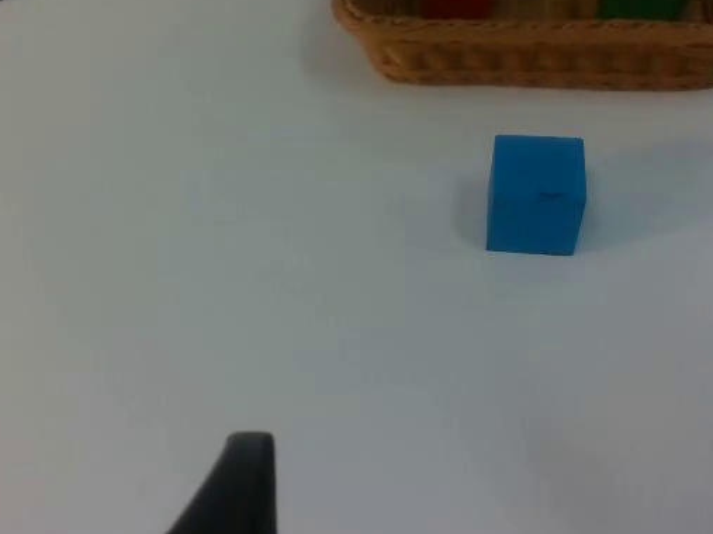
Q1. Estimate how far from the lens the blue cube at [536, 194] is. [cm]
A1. It's about 46.5 cm away.

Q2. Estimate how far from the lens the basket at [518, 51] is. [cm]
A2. It's about 55.3 cm away.

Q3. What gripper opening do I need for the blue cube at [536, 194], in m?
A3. 0.050 m, roughly.

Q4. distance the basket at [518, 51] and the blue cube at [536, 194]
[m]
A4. Just about 0.132 m.

